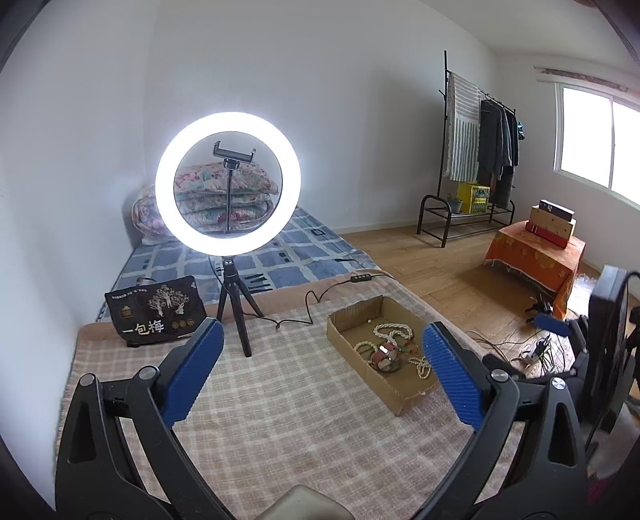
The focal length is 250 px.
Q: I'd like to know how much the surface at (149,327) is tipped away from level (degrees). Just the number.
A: 75
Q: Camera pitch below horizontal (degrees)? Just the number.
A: 26
